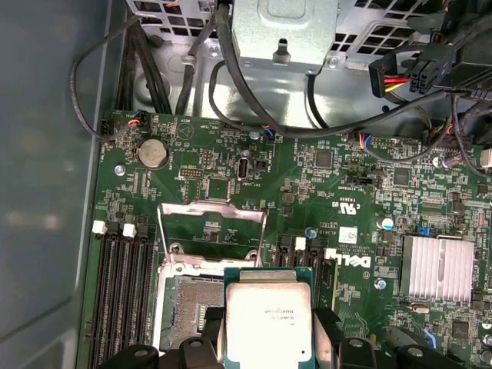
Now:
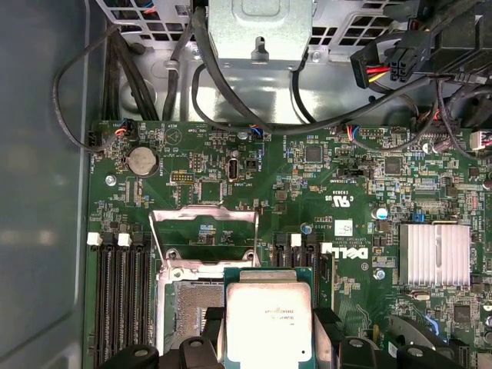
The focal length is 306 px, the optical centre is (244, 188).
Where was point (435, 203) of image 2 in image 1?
[441, 217]
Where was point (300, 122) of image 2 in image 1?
[313, 127]
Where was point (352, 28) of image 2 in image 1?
[372, 37]
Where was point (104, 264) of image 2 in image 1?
[107, 253]
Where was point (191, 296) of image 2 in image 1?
[191, 291]
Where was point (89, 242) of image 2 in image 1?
[94, 230]
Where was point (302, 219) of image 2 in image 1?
[307, 223]
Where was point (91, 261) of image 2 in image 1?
[94, 249]
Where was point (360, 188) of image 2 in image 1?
[368, 197]
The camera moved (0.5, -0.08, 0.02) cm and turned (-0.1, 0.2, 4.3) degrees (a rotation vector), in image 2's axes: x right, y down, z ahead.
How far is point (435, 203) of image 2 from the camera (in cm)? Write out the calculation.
In image 1: (441, 217)
Lens distortion: small
Corrected for the turn = (441, 217) rotated by (0.1, -0.2, -4.3) degrees = (441, 202)
Parallax in x = 441 - 435 = 6 px, too small to triangulate
Estimated depth ≈ 22.0 cm
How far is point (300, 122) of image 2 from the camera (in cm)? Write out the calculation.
In image 1: (313, 127)
Lens distortion: small
Corrected for the turn = (313, 127) rotated by (0.1, -0.2, -4.3) degrees = (307, 122)
Parallax in x = 307 - 300 = 7 px, too small to triangulate
Estimated depth ≈ 23.3 cm
